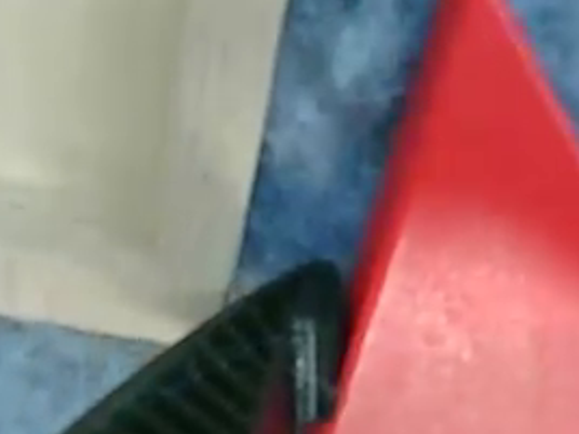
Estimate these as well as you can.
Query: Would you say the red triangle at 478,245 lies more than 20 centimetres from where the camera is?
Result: No
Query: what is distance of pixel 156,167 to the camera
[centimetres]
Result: 11.7 centimetres or so.
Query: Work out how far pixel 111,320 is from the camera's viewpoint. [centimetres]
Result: It's roughly 12.2 centimetres from the lens.
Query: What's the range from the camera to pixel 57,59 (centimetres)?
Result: About 11.1 centimetres from the camera.
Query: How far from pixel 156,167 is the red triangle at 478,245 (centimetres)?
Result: About 3.9 centimetres apart.
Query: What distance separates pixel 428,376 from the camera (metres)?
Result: Roughly 0.115 metres.
